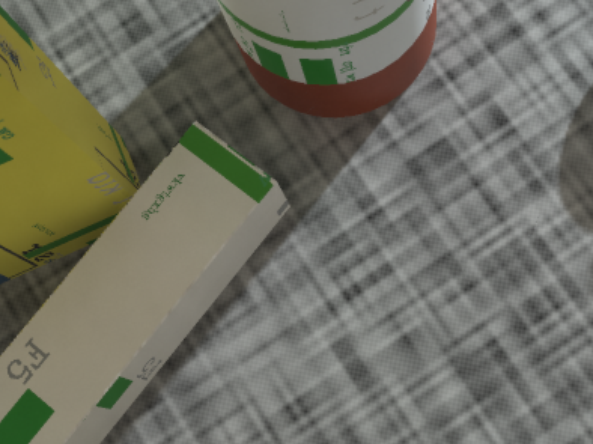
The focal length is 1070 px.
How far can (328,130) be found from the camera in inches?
18.08

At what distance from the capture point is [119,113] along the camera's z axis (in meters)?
0.47

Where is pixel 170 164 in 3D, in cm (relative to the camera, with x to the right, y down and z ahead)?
(-4.9, -2.2, 42.1)

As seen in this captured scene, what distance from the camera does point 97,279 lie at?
41.4cm

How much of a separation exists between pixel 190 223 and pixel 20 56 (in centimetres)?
10.5

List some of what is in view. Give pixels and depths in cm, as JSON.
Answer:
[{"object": "box", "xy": [77, 364], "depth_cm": 40.7}]

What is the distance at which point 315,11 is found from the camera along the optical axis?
1.167 feet

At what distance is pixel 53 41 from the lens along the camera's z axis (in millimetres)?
486

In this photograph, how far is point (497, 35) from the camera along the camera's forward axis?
0.46 metres

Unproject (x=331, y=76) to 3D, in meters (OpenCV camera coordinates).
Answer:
(0.014, -0.057, 0.413)

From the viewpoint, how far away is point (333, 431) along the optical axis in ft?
1.41

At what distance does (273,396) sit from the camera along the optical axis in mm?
436
